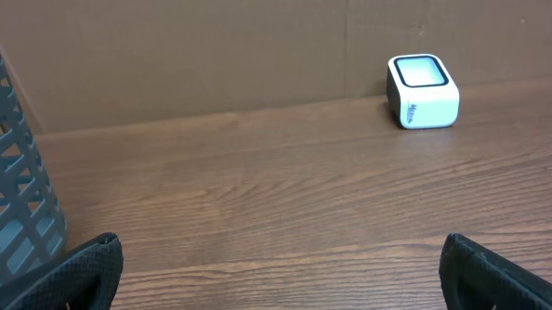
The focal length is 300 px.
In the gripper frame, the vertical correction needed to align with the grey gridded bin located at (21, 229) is 10 centimetres down.
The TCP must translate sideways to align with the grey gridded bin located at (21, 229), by 20 centimetres to the left.
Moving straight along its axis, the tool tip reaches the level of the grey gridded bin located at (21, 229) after 11 centimetres.
